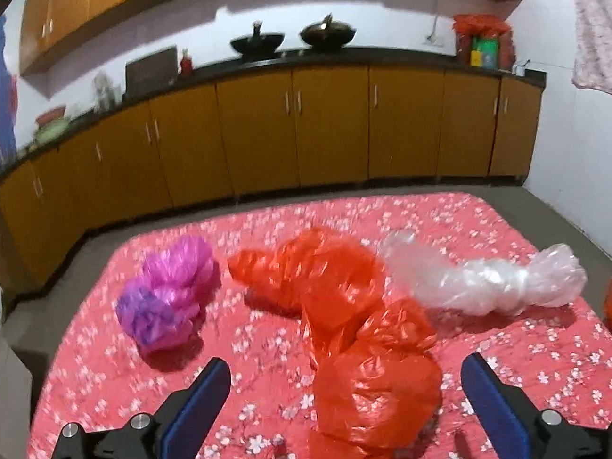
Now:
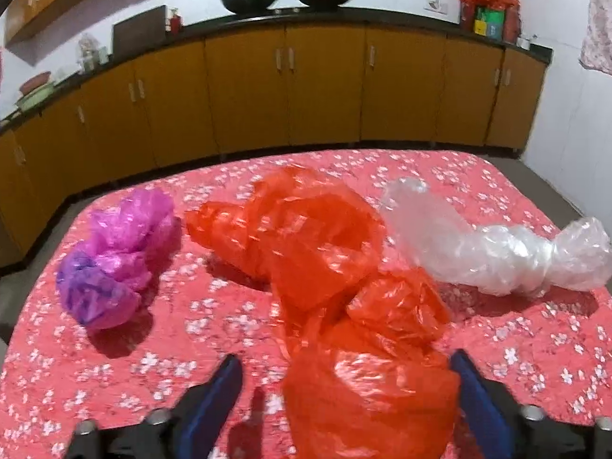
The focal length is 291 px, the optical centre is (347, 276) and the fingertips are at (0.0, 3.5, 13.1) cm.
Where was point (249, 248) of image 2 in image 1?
[283, 286]
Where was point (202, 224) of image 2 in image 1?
[244, 268]
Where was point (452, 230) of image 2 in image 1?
[437, 268]
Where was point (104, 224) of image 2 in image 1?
[159, 263]
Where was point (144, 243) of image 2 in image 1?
[193, 281]
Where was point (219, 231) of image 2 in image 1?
[259, 273]
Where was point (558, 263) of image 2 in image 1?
[530, 285]
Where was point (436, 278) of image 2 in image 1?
[426, 305]
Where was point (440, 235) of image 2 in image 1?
[428, 272]
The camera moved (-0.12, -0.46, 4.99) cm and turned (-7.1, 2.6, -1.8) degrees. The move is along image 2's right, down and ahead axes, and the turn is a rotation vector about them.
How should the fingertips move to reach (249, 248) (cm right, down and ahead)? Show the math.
Match in image 1: (283, 286)
Lens distortion: too large to triangulate
Estimated depth ≈ 15.1 cm
Right of the camera ≈ -5.3 cm
Down from the camera ≈ -1.6 cm
From the fingertips = (right, down, depth) − fingertips = (-5.3, -1.6, 15.1) − (0.0, 3.5, 13.1) = (-5.3, -5.1, 2.0) cm
Would the fingertips close on that exact spot? no
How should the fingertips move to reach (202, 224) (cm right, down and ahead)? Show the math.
Match in image 1: (244, 268)
Lens distortion: too large to triangulate
Estimated depth ≈ 15.4 cm
Right of the camera ≈ -8.6 cm
Down from the camera ≈ -3.1 cm
From the fingertips = (right, down, depth) − fingertips = (-8.6, -3.1, 15.4) − (0.0, 3.5, 13.1) = (-8.6, -6.6, 2.3) cm
Would the fingertips close on that exact spot? no
